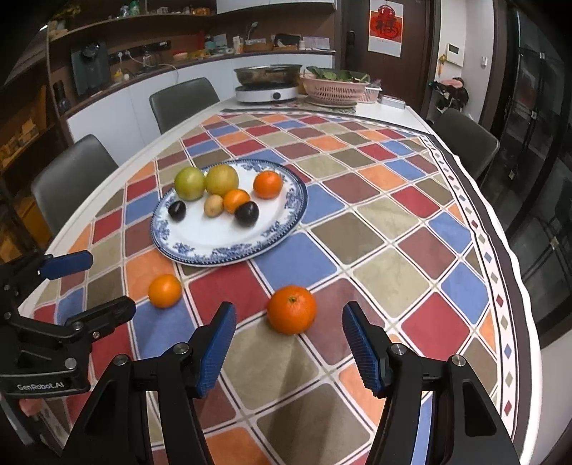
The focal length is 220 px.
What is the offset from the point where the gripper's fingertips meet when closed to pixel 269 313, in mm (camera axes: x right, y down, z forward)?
(-18, 19, 47)

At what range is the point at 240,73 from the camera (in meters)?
0.632

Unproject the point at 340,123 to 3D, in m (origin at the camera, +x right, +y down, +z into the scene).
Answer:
(0.141, -0.336, 0.526)

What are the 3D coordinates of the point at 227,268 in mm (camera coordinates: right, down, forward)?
(-67, 23, 230)

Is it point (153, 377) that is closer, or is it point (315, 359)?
point (153, 377)

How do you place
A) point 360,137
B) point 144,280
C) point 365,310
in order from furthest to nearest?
point 360,137
point 144,280
point 365,310

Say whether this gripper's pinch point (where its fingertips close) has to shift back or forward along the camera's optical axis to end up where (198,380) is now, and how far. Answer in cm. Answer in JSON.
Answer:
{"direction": "back", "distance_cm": 6.7}

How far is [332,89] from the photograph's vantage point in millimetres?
566

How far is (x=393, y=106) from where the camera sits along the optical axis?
773 millimetres

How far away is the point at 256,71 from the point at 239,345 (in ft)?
2.675

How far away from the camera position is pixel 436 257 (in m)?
0.234

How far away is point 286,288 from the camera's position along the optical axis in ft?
0.589

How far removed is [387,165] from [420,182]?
74mm

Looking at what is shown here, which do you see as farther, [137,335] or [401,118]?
[401,118]

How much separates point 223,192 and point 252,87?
646 mm

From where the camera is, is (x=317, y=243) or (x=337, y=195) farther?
(x=337, y=195)

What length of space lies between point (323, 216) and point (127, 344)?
0.908 ft

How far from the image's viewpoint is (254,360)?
167mm

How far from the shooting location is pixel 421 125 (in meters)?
0.618

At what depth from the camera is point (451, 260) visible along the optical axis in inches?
9.05

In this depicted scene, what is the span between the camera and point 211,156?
0.406m

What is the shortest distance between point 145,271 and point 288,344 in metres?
0.188

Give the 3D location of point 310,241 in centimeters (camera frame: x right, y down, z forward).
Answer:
(2.4, -0.6, 25.2)

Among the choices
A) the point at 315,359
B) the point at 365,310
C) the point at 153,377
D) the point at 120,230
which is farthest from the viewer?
the point at 120,230

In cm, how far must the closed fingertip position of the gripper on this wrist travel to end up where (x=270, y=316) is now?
5.3

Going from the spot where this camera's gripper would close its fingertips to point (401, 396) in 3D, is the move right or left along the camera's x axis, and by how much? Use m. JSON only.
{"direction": "right", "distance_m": 0.035}

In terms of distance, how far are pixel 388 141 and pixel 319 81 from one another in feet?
1.026
